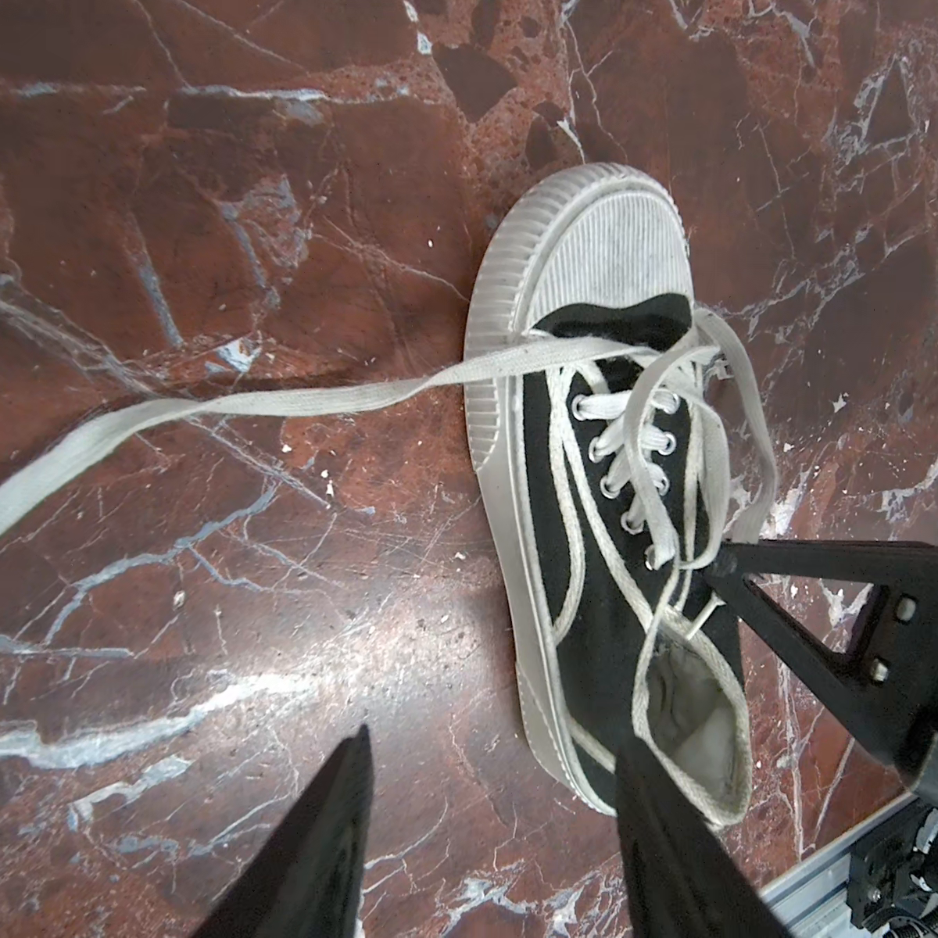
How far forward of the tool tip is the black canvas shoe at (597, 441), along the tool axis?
11.4 centimeters.

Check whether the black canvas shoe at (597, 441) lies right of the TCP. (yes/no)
Yes.

